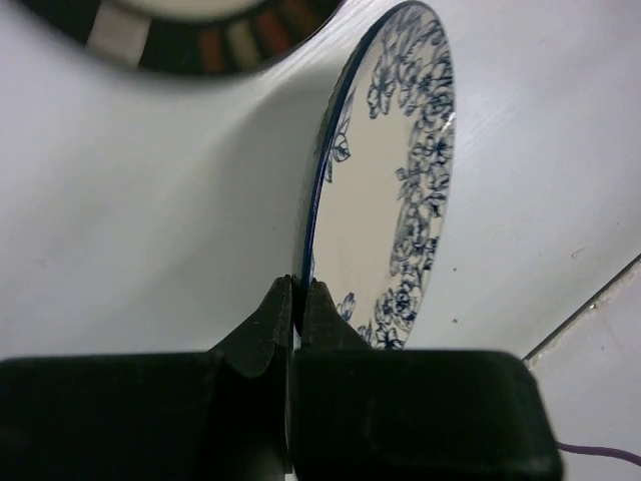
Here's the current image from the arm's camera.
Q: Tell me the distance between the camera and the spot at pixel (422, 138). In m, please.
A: Around 0.238 metres.
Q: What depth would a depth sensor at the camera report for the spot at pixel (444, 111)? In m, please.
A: I'd estimate 0.249 metres.
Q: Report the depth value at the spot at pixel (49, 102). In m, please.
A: The camera is 0.225 metres from the spot at pixel (49, 102).
